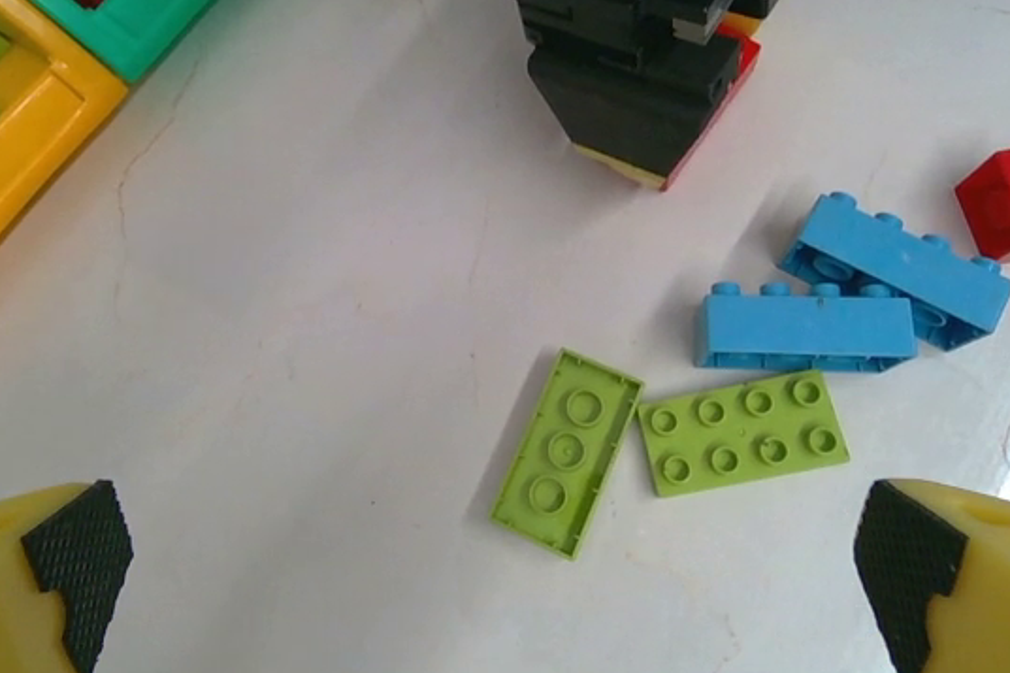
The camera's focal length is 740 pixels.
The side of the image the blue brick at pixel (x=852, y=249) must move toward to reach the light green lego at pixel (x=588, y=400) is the left.
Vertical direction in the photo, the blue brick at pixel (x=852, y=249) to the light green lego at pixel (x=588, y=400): down.
